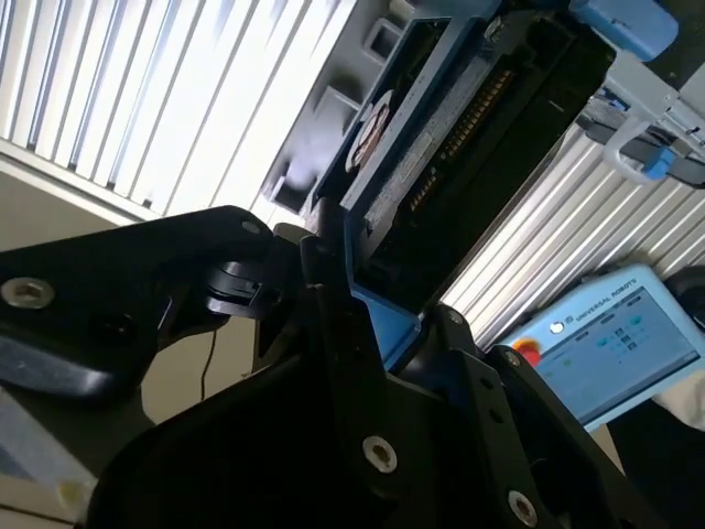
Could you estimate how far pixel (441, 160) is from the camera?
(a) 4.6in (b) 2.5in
a
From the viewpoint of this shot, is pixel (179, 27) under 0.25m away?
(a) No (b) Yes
a
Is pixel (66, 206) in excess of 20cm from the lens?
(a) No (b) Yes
b
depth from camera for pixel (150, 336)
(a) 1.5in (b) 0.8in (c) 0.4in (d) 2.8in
d
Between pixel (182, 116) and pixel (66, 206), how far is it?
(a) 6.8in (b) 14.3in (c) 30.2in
a
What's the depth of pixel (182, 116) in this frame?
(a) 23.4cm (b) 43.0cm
b
